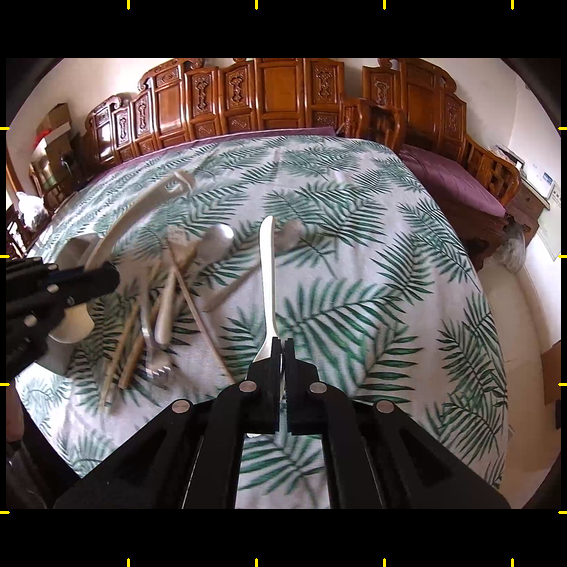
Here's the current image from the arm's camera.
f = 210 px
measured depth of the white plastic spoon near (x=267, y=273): 15.5 cm.
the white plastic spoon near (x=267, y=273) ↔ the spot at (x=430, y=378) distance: 17.1 cm.
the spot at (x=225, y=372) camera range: 16.5 cm.
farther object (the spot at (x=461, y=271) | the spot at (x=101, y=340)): The spot at (x=461, y=271).
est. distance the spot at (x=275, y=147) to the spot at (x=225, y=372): 51.1 cm.
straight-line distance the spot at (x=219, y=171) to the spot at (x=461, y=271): 46.1 cm.
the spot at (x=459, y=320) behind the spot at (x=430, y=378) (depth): 2.7 cm.
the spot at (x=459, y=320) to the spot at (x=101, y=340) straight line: 41.1 cm.
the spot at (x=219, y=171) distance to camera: 37.8 cm.
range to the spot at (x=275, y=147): 44.4 cm.
